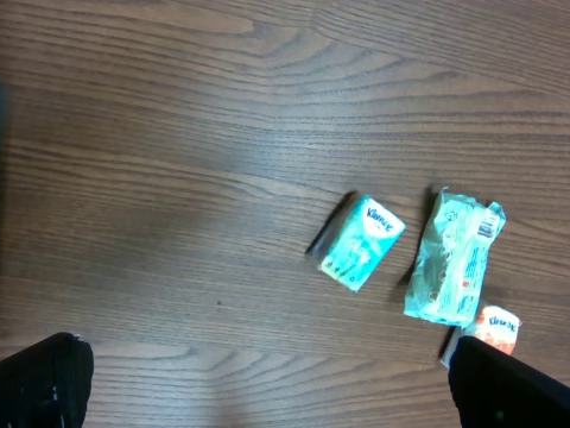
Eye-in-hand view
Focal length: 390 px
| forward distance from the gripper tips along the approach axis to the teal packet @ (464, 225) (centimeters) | 23.3 |
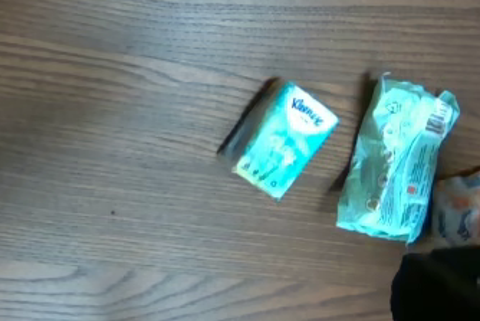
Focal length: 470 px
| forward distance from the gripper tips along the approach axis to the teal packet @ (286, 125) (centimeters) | 21.4 |
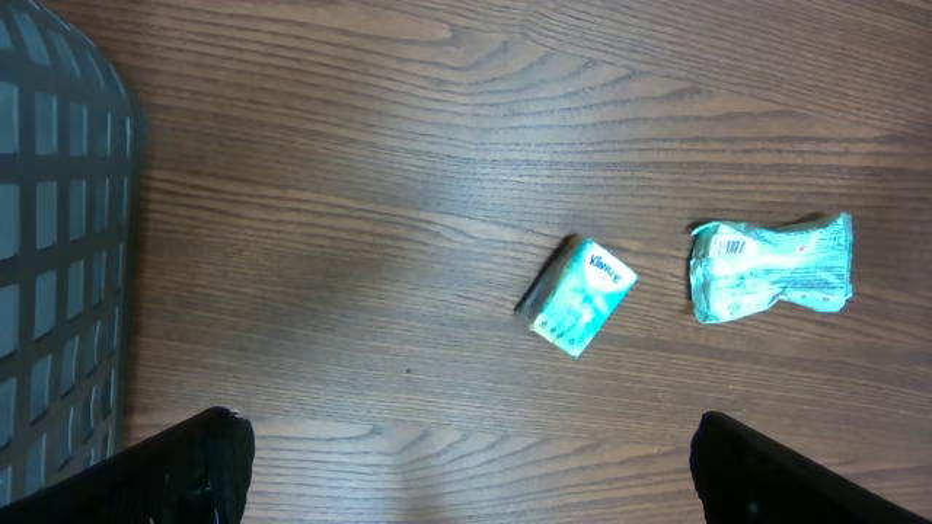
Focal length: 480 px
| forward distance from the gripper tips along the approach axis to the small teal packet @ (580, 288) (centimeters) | 21.3 |
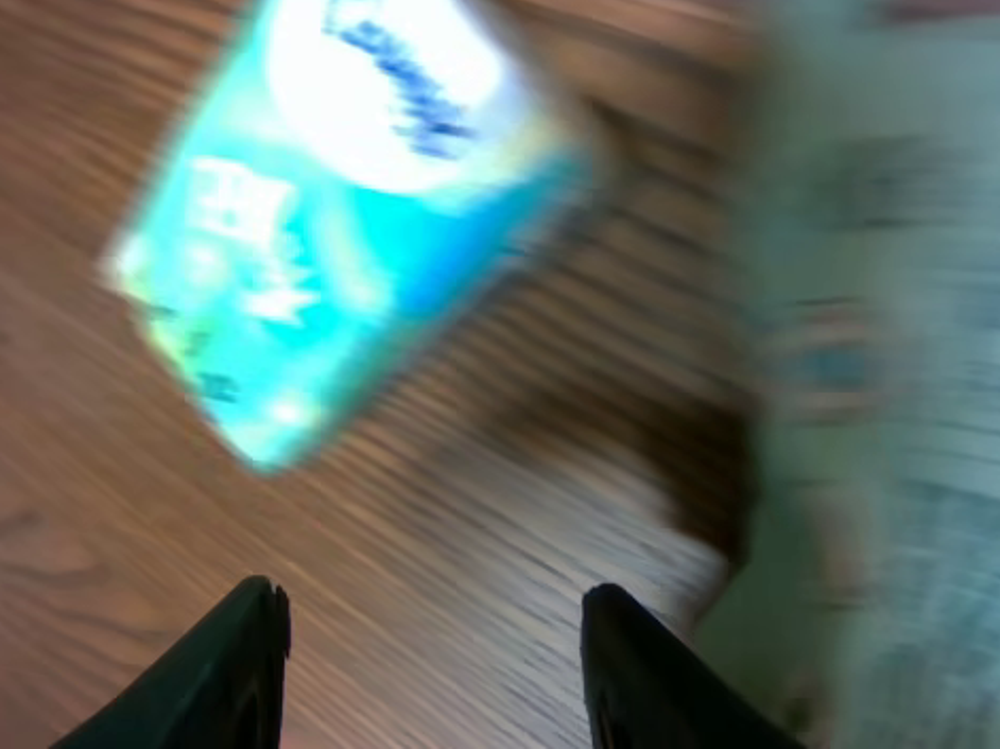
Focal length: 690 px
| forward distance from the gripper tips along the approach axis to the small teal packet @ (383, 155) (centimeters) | 2.0 |
